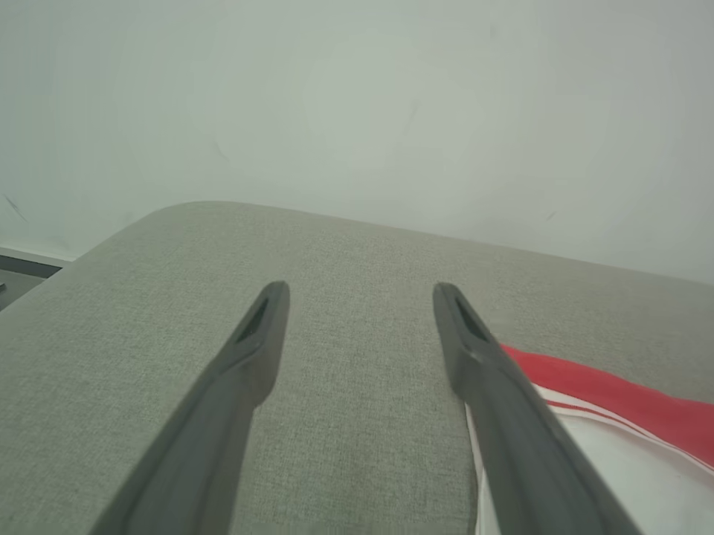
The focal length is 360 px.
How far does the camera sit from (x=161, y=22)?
0.554 metres

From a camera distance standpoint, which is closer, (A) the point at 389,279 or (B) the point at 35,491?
(B) the point at 35,491

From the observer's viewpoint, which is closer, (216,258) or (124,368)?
(124,368)

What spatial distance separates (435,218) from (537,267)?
0.888 ft

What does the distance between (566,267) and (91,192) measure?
0.841 metres

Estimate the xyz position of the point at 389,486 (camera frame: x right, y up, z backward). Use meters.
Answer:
(0.017, -0.116, -0.184)

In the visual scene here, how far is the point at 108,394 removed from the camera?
21.1 centimetres

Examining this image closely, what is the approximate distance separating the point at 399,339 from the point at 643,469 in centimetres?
16.6

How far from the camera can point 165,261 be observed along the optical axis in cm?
33.8

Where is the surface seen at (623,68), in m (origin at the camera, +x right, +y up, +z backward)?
(0.388, 0.290, -0.524)

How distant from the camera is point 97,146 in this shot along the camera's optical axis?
65.6 centimetres

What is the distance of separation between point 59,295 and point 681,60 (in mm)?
818

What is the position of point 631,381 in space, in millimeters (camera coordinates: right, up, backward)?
(202, -84, -258)

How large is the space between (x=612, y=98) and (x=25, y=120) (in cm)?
101.7

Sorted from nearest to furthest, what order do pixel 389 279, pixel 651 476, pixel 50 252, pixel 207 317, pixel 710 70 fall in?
pixel 651 476 < pixel 207 317 < pixel 389 279 < pixel 710 70 < pixel 50 252

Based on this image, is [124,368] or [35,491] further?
[124,368]

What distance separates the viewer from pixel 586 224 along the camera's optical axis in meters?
0.634

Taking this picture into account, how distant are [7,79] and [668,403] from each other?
1028 mm

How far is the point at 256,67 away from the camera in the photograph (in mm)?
571

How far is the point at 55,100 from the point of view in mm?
625

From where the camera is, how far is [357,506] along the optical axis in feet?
0.573

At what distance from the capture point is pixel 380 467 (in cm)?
19.1

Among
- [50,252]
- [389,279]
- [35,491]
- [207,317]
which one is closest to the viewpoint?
[35,491]
